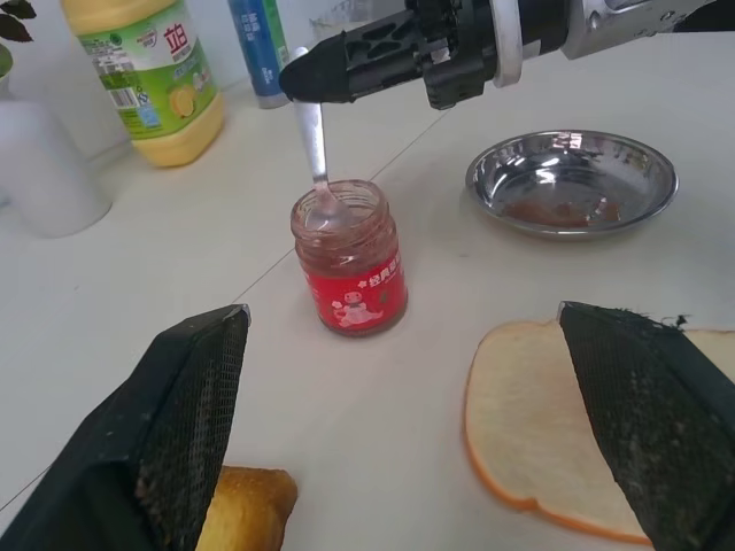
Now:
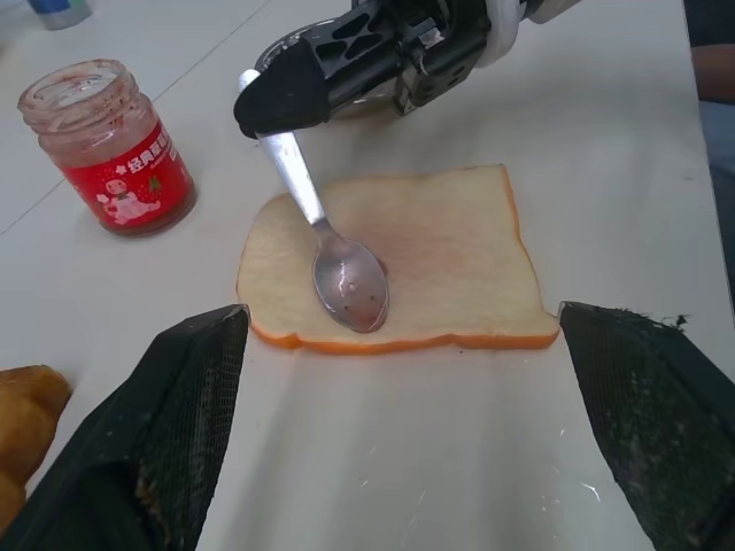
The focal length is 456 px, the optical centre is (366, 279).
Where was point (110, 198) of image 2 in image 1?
[344, 305]
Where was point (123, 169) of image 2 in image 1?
[364, 283]
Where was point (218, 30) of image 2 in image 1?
[415, 123]
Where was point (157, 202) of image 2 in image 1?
[381, 312]
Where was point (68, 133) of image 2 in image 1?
[328, 249]
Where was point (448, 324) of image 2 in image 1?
hidden
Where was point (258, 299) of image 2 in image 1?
[490, 445]
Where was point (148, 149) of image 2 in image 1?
[387, 267]
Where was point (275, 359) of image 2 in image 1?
[504, 517]
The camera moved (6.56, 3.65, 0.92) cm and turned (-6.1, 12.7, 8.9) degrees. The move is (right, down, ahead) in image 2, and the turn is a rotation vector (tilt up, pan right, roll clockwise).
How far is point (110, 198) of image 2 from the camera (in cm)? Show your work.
In image 1: (344, 305)
Lens distortion: small
Without the rotation = (344, 305) rotated by (6.1, -12.7, -8.9) degrees = (241, 268)
Shift in x = 241 - 110 = 131 px
Pixels from centre = 241 - 366 = -125 px
Depth = (focal length · move right - pixels from centre · move ahead) / shift = (456 · 6.56 - (-125) · 0.92) / 131 = (2991.36 - (-115)) / 131 = 3106.36 / 131 = 23.7 cm
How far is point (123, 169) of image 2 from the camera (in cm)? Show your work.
In image 1: (364, 283)
Lens distortion: small
Without the rotation = (364, 283) rotated by (6.1, -12.7, -8.9) degrees = (258, 242)
Shift in x = 258 - 123 = 135 px
Pixels from centre = 258 - 366 = -108 px
Depth = (focal length · move right - pixels from centre · move ahead) / shift = (456 · 6.56 - (-108) · 0.92) / 135 = (2991.36 - (-99.36)) / 135 = 3090.72 / 135 = 22.9 cm
